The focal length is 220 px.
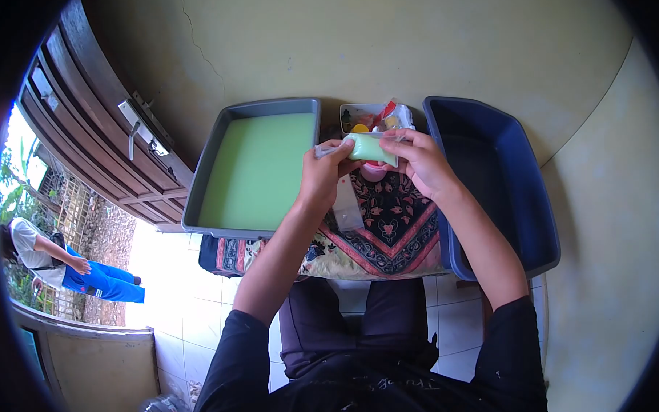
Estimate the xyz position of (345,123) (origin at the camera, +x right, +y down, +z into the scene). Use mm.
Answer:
(46, -238, 614)

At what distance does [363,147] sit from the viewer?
33.6 cm

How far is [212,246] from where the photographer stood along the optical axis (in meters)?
0.522

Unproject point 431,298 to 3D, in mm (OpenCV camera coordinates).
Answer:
(547, 501, 1041)

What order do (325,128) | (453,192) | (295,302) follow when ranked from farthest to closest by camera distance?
(325,128) → (295,302) → (453,192)

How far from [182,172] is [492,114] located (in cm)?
105.4

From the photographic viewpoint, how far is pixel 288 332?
0.549 metres

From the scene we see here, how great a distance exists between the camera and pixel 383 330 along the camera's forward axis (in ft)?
1.780

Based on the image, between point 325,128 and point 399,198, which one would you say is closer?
point 399,198

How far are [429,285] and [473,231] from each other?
97.3 centimetres

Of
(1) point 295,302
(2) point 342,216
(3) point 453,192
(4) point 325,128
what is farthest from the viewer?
(4) point 325,128

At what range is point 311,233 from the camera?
0.342 m

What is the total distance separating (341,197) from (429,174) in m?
0.284

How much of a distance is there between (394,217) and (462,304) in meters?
0.982

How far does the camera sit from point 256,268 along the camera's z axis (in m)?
0.329

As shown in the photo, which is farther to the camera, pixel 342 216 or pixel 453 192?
pixel 342 216

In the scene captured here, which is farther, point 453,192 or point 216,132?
point 216,132

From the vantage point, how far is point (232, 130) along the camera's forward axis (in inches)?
22.87

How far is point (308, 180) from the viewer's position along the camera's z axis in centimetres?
32.7

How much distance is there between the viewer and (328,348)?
1.595 feet

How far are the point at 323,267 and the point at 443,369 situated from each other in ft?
3.533

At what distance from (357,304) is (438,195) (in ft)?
2.835

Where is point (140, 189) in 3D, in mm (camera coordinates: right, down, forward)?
(-880, -81, 754)
